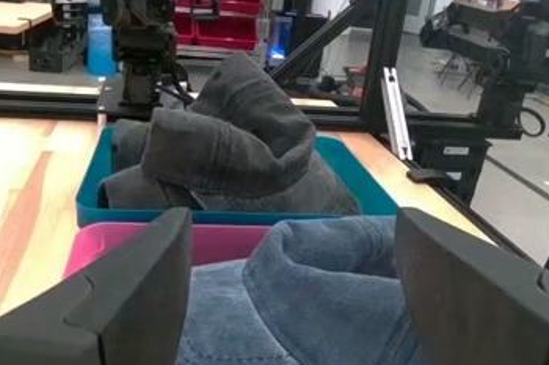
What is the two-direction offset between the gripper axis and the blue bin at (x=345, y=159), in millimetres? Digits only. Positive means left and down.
-88, 140
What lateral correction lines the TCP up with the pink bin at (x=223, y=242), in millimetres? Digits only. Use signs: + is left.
31
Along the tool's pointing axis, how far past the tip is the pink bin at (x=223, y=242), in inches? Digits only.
9
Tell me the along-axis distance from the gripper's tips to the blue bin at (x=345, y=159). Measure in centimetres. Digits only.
40
